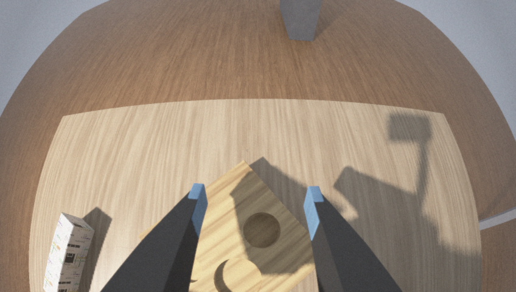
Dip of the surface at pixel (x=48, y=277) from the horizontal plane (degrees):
0
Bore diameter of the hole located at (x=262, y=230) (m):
0.031
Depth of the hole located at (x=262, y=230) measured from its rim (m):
0.016
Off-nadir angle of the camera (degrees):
28
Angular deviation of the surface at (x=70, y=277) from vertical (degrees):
0
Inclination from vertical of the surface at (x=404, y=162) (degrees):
90
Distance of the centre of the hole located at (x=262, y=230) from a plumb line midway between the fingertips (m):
0.023
